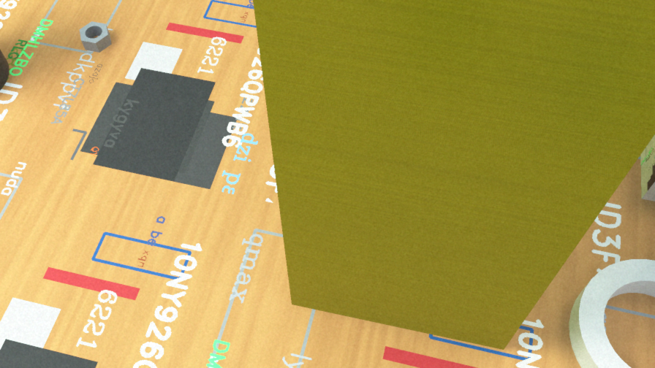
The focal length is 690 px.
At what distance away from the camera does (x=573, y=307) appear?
526 mm

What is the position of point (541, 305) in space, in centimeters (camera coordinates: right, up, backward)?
(16.6, -9.4, -53.3)

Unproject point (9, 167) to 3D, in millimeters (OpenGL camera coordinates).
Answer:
(-277, 14, -600)

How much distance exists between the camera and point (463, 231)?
0.377m

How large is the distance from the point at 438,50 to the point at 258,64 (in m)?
0.417

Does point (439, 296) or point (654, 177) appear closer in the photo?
point (439, 296)

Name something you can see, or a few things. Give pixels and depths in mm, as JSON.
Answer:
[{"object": "nut", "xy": [93, 32], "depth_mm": 674}]

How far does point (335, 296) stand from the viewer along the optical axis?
0.499 m

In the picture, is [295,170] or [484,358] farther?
[484,358]

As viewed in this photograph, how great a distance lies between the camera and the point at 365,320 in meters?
0.527

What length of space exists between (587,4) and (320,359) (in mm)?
353

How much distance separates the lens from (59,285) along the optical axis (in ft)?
1.781

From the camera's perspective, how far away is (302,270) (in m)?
0.473

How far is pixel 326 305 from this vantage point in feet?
1.703

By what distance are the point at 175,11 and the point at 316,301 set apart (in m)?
0.351

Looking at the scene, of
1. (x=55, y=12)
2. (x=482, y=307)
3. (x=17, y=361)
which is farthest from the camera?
(x=55, y=12)

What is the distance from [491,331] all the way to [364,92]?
0.263 metres

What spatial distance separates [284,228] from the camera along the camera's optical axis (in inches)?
16.65
